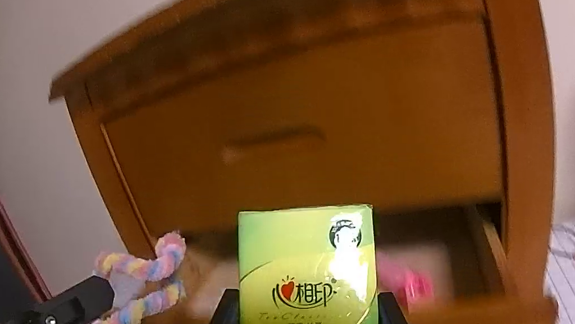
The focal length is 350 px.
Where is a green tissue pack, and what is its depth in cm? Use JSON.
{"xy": [309, 297], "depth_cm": 10.2}
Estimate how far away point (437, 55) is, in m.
0.230
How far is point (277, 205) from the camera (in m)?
0.341
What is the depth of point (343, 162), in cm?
29.9
